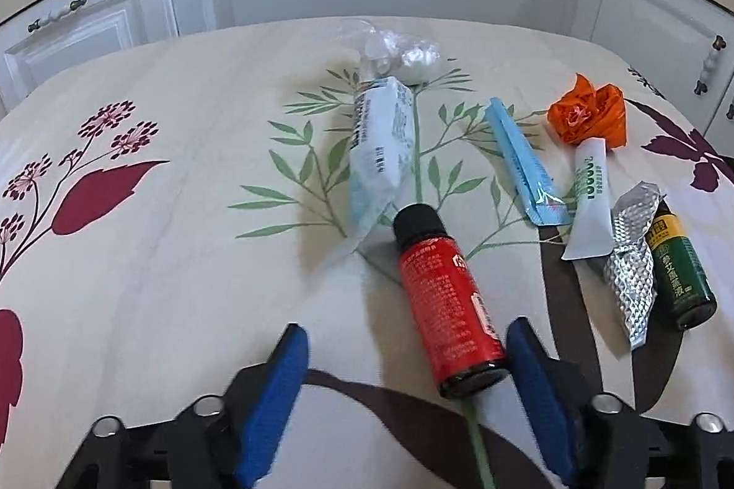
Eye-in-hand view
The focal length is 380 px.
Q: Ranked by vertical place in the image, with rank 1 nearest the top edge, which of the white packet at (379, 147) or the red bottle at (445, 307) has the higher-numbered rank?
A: the red bottle
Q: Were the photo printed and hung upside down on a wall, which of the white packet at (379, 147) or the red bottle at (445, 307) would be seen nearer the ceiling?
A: the red bottle
